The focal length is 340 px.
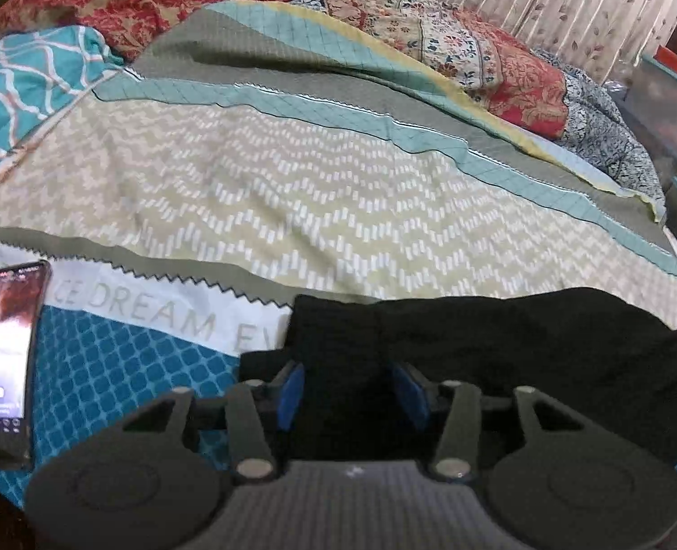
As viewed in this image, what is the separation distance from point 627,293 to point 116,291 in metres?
0.575

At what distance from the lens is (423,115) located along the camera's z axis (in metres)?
0.495

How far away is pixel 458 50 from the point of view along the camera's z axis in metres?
0.527

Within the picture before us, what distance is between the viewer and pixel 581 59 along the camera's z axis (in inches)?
36.31

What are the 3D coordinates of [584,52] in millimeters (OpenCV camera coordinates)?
(1021, -972, 893)

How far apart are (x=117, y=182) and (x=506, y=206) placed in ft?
1.463

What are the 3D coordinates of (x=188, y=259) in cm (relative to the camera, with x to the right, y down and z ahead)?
(-10.1, -1.1, 21.1)

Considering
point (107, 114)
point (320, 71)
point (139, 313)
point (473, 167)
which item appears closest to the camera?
point (139, 313)

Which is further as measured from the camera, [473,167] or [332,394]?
[473,167]

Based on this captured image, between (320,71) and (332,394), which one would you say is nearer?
(332,394)

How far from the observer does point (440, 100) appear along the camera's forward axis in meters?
0.534

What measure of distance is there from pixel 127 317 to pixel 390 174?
28.5 centimetres

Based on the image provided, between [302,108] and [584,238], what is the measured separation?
449 mm

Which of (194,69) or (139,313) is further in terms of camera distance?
(194,69)

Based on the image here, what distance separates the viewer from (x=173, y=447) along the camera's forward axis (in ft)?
0.197

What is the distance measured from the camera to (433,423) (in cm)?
8.9

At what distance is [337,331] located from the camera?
0.579ft

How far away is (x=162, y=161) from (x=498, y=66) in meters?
0.644

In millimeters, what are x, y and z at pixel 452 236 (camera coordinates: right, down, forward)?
(109, -38, 310)

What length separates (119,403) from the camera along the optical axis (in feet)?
0.477

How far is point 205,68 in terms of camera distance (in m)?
0.457

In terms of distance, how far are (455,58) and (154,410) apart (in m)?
0.702

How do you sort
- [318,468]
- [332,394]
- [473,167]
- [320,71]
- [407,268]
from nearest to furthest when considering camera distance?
[318,468]
[332,394]
[407,268]
[473,167]
[320,71]
